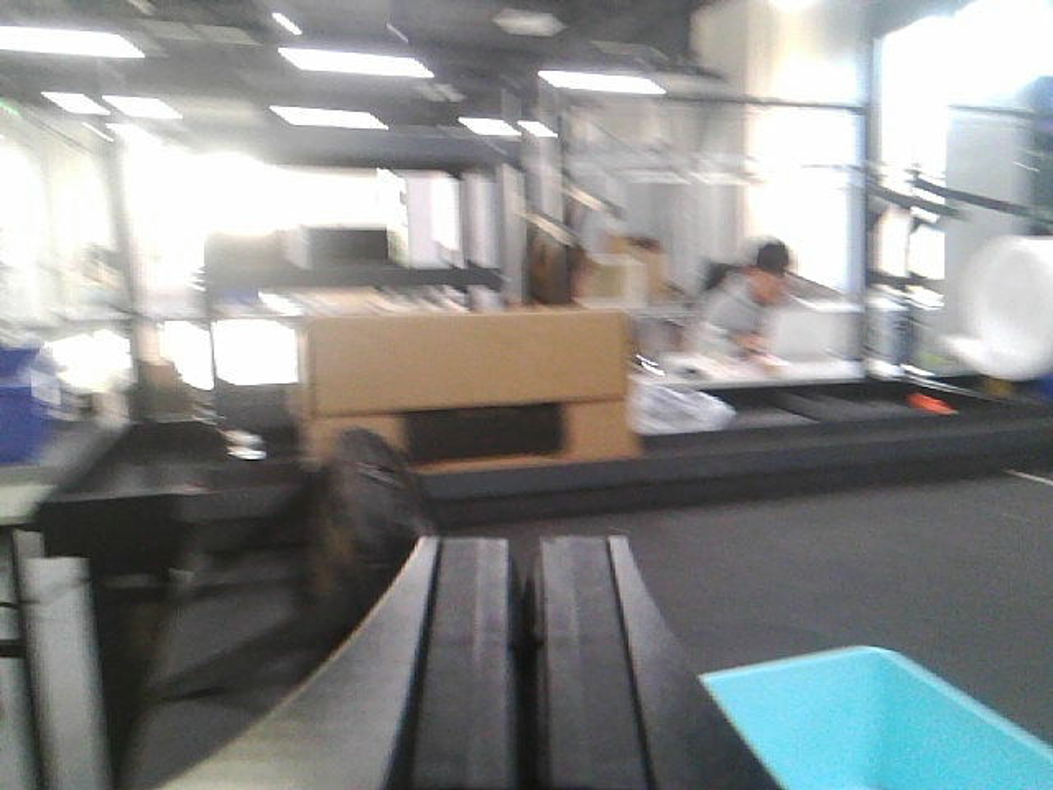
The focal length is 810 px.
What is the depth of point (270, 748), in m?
0.069
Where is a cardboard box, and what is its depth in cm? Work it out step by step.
Pixel: (445, 361)
Endpoints: (301, 368), (627, 355)
Size in the image = √((627 − 301)² + (368 − 355)²) = 326 px
Real size ≈ 46.2 cm
Depth = focal length × real size ÷ size in the image = 810 × 46.2 ÷ 326 = 114.8 cm
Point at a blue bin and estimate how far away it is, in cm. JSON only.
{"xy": [853, 716], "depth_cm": 57.7}
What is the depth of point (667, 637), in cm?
9.0
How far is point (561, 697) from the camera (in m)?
0.078
